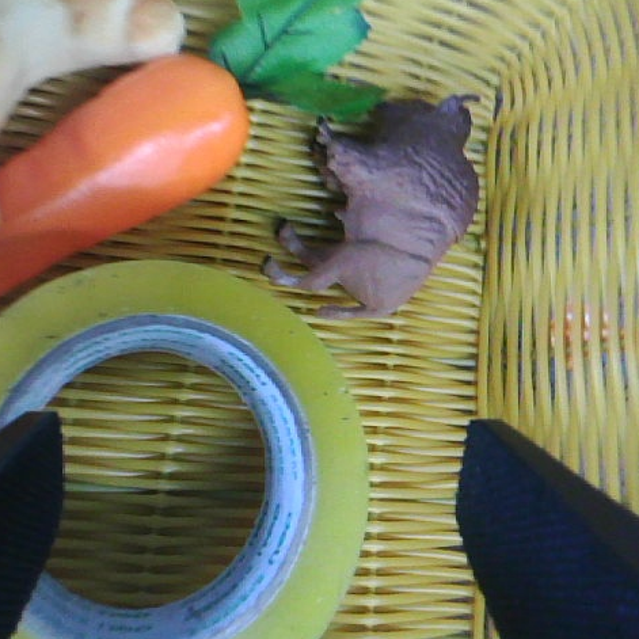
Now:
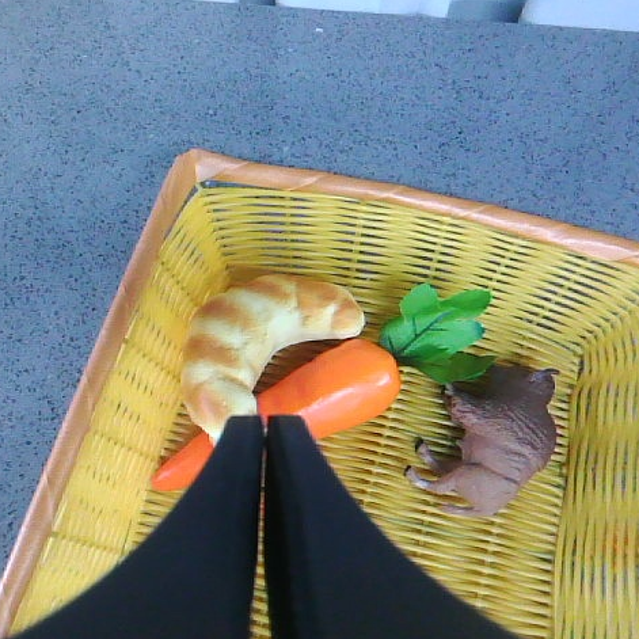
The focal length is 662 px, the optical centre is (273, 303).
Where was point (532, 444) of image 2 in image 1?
[449, 202]
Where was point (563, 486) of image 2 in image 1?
[482, 265]
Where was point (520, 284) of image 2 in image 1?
out of view
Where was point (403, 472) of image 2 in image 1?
[259, 269]
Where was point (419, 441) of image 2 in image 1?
[281, 222]
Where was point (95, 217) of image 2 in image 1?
out of view
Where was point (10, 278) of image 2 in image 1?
out of view
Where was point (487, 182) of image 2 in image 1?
out of view
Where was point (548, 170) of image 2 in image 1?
out of view
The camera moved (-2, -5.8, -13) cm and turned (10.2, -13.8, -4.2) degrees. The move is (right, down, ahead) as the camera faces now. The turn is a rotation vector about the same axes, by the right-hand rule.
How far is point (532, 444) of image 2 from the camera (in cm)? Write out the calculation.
Match in image 1: (449, 202)
Lens distortion: small
Without the rotation = (449, 202) rotated by (-10.2, 13.8, 4.2) degrees = (636, 337)
Disparity in y = 337 - 444 = -107 px
Pixels from centre = 337 - 303 = 34 px
Depth = (focal length * move down - pixels from centre * move ahead) / disparity = (662 * (-5.8) - 34 * (-13)) / (-107) = (-3839.6 - (-442)) / (-107) = -3397.6 / (-107) = 31.8 cm
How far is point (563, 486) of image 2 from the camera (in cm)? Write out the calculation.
Match in image 1: (482, 265)
Lens distortion: small
Without the rotation = (482, 265) rotated by (-10.2, 13.8, 4.2) degrees = (677, 410)
Disparity in x = 677 - 563 = 114 px
Pixels from centre = 677 - 273 = 404 px
Depth = (focal length * move right - pixels from centre * move ahead) / disparity = (662 * (-2) - 404 * (-13)) / 114 = (-1324 - (-5252)) / 114 = 3928 / 114 = 34.5 cm
